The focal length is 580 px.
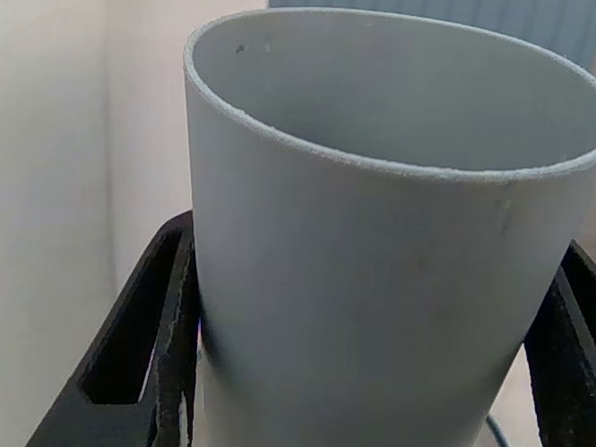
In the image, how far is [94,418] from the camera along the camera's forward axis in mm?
77

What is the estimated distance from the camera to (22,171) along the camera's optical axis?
0.140m

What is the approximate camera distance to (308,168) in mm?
72

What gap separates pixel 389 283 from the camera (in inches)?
3.03

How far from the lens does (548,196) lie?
0.074 m

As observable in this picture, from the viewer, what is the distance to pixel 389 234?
0.239 feet

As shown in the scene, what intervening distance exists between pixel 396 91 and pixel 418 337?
2.65 inches

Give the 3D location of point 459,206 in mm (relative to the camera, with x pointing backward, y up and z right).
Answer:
(-71, 2, 20)

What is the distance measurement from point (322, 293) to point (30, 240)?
0.096 metres

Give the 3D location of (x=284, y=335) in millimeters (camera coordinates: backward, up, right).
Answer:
(-88, -17, -2)

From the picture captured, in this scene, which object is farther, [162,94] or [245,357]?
[162,94]

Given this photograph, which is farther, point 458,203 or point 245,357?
point 245,357

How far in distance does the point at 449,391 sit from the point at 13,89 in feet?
0.371

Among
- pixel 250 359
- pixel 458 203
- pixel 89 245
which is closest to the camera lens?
pixel 458 203

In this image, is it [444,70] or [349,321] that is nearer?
[349,321]

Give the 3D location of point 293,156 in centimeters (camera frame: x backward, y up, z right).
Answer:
(-7.2, 0.8, 0.0)

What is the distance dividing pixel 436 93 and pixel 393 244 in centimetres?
6.6

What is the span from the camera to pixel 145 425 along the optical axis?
76mm

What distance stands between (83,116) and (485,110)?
0.309 ft

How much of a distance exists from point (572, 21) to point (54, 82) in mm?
1010

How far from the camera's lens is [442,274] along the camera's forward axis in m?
0.076

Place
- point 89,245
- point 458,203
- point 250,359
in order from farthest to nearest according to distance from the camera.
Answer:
point 89,245 > point 250,359 > point 458,203

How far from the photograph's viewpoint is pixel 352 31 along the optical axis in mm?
126
